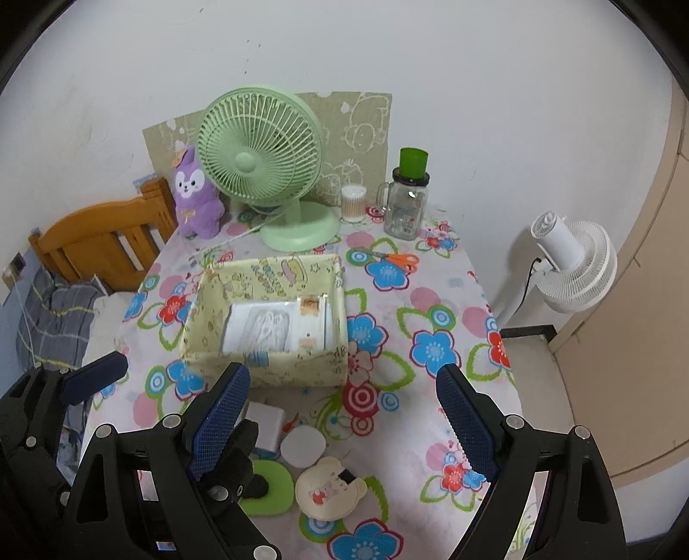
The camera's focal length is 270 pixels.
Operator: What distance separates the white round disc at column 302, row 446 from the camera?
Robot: About 27.4 centimetres from the camera.
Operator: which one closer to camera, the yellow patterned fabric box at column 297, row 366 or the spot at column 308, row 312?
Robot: The yellow patterned fabric box at column 297, row 366 is closest.
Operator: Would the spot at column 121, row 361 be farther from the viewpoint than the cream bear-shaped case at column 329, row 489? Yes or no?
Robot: No
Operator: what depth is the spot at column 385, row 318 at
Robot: I'd estimate 41.1 centimetres.
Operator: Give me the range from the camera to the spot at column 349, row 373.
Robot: About 35.3 centimetres.
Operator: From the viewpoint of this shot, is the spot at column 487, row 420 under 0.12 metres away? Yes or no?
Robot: Yes
